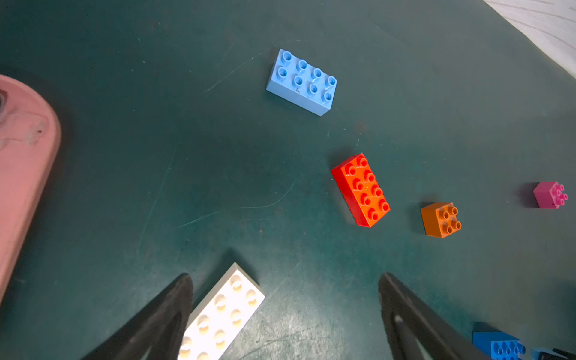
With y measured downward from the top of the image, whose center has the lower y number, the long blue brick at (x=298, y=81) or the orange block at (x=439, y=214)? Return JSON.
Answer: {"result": "the long blue brick"}
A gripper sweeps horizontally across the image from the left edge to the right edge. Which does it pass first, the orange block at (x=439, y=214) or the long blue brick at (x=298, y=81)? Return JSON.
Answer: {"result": "the long blue brick"}
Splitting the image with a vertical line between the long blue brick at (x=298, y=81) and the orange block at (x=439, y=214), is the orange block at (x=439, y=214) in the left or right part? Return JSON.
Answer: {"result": "right"}
